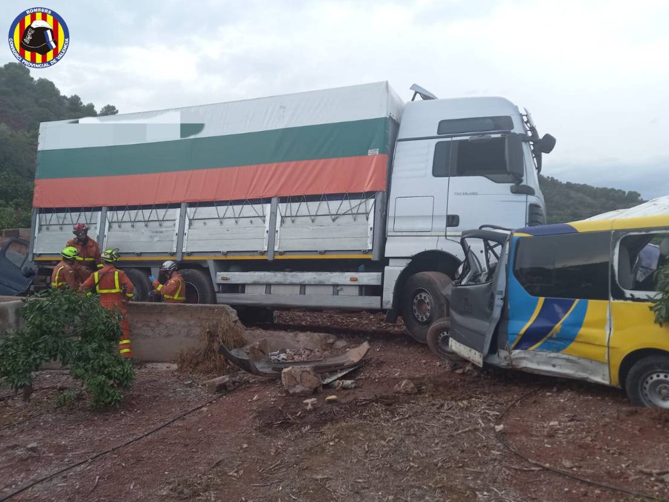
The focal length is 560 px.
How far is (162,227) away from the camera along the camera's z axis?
9.29 metres

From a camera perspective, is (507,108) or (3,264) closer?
(507,108)

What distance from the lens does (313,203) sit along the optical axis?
811 cm

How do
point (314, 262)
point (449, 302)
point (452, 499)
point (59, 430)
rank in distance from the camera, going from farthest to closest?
point (314, 262), point (449, 302), point (59, 430), point (452, 499)

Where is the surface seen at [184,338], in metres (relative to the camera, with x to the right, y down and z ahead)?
(-1.90, 1.11, 7.08)

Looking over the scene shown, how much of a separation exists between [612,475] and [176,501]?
272cm

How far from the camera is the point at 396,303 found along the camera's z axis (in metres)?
7.53

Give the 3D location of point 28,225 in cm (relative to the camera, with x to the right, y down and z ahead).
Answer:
(-1091, -90, 1997)

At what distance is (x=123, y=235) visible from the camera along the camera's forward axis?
9653 millimetres

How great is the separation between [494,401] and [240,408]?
7.73ft

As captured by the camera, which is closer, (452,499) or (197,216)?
(452,499)

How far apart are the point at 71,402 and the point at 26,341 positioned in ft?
2.34

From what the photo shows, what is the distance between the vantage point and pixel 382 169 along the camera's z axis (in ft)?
25.2

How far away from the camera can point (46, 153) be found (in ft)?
34.6

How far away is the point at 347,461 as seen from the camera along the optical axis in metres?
3.89

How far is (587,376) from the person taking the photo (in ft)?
15.4

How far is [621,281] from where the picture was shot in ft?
14.8

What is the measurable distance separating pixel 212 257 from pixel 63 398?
3.90 meters

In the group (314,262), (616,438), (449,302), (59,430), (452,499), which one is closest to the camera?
(452,499)

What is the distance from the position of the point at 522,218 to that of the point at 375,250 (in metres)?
1.96

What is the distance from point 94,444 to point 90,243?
490cm

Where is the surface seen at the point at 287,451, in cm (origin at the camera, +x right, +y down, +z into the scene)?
(-35, 150, 416)

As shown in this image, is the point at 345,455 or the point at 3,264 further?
the point at 3,264
